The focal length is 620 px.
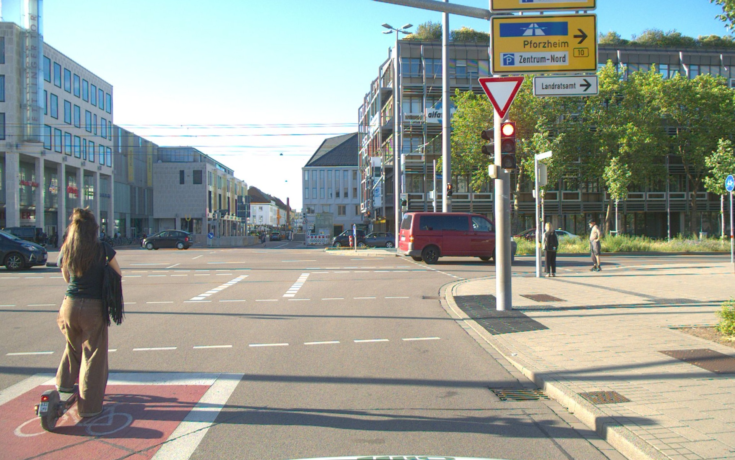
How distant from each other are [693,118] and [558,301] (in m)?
68.5

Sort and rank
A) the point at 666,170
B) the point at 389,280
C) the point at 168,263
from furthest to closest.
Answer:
the point at 666,170 > the point at 168,263 > the point at 389,280

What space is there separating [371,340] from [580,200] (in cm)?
6418

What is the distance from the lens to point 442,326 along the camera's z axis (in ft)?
31.1

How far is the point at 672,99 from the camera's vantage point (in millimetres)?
55716

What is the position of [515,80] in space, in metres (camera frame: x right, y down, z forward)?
(2.57, -2.51, 11.18)

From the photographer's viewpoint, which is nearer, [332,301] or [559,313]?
[559,313]

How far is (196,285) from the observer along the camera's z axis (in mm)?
15993

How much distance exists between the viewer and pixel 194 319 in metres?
9.99

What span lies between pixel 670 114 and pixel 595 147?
1060cm

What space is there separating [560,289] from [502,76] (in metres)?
5.45

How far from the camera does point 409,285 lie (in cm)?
1597

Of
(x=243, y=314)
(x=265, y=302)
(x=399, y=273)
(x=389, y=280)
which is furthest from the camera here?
(x=399, y=273)

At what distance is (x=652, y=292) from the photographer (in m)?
13.4

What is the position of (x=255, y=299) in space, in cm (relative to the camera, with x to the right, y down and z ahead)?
(-243, 144, 1272)

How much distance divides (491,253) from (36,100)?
5407cm

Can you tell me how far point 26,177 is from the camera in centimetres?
6872

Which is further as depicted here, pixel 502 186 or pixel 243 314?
pixel 502 186

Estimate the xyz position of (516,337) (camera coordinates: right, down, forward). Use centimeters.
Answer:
(195, 145, 843)

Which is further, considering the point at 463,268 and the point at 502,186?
the point at 502,186

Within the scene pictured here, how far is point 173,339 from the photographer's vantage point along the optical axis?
330 inches

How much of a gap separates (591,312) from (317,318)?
4.65 metres

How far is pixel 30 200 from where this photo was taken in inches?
2732
